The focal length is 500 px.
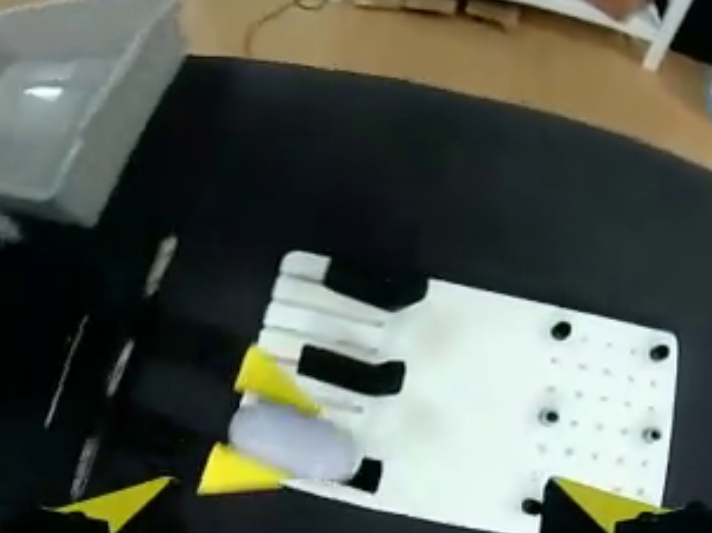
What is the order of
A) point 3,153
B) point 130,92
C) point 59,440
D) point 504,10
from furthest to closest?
point 504,10 → point 3,153 → point 130,92 → point 59,440

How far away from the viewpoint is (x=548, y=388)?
0.304 metres

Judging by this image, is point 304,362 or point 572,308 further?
point 572,308

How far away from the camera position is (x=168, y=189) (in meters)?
0.394

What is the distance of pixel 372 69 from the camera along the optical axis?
1.452 metres

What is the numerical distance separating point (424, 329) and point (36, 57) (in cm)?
56.6

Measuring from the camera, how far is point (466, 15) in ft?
5.058

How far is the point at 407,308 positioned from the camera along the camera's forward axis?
1.091 feet

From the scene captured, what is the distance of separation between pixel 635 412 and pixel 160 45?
0.495 m

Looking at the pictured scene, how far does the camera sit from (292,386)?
7.62 inches

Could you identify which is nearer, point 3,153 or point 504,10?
point 3,153

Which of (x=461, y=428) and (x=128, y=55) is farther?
(x=128, y=55)

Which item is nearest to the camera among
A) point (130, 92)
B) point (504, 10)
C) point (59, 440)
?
point (59, 440)

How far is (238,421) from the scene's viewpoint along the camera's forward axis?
175 millimetres

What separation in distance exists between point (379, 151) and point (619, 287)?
0.705 ft

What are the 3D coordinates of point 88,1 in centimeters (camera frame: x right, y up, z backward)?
(-28.5, 28.8, -41.8)

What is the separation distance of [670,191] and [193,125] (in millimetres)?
423

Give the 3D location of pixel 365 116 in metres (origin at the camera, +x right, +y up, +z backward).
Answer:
(0.007, 0.128, -0.410)

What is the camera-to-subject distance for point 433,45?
4.873 ft

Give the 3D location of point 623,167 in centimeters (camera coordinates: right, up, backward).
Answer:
(22.7, 8.9, -37.6)

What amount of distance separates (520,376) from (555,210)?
13.8 cm

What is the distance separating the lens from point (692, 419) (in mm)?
289

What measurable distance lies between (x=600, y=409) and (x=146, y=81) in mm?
455
